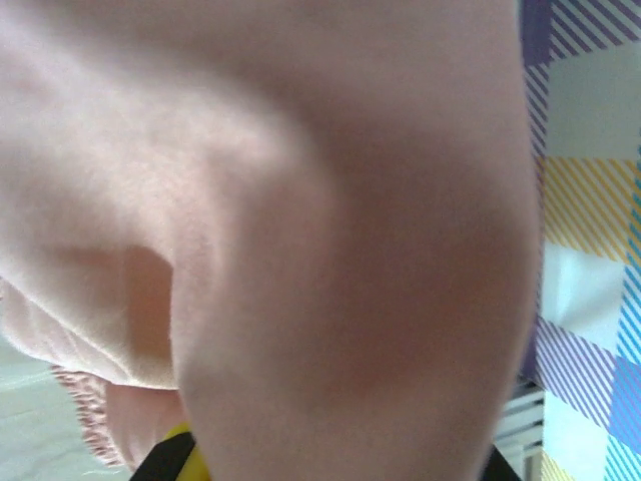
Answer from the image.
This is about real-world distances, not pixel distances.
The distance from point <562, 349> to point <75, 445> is 47.1 cm.
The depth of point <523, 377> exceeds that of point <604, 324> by 10.8 cm.
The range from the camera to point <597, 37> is 31.9 cm.
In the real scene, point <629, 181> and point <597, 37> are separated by 12.1 cm, point to point.
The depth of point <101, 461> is 32.1 cm.
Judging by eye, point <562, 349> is 41.3 cm from the camera.
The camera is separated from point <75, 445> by 32.1 cm.
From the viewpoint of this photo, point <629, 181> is 31.5 cm away.
